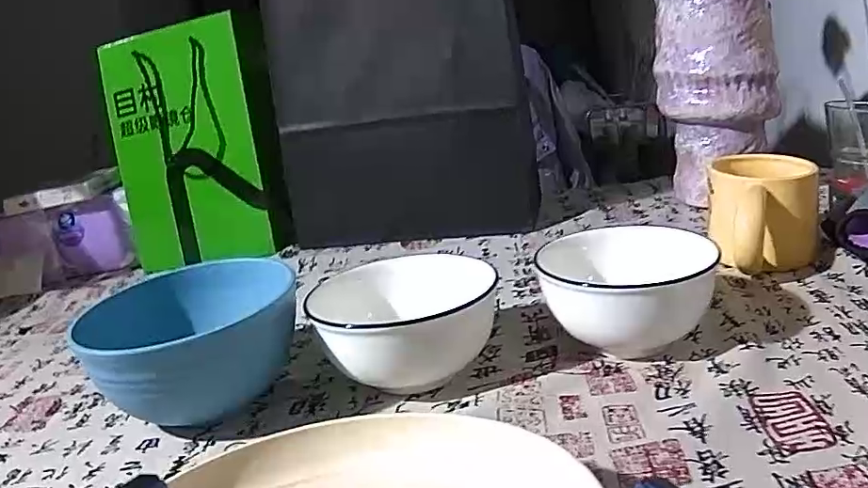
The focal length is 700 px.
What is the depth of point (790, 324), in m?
0.418
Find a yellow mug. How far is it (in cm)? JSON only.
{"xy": [764, 200], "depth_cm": 46.1}
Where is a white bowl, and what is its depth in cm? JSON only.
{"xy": [413, 332], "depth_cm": 37.2}
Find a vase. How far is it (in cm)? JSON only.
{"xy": [717, 60], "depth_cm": 61.0}
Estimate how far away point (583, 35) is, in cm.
306.1
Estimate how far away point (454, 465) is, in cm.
30.1
